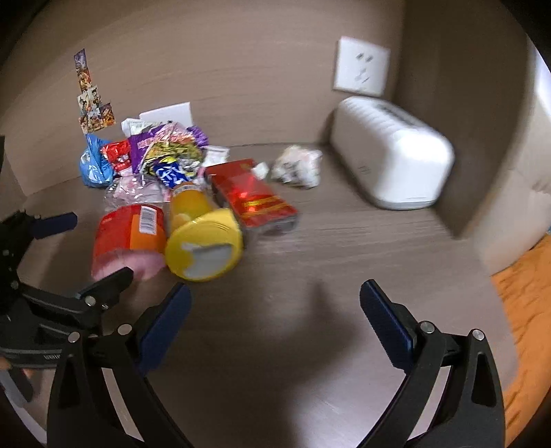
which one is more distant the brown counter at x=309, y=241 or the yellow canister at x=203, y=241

the brown counter

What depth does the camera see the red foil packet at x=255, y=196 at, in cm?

about 16.9 centimeters

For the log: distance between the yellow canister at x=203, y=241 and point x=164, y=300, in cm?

about 5.4 centimeters

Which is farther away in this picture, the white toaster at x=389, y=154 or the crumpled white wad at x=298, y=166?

the crumpled white wad

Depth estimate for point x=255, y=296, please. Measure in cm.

about 14.7 centimeters

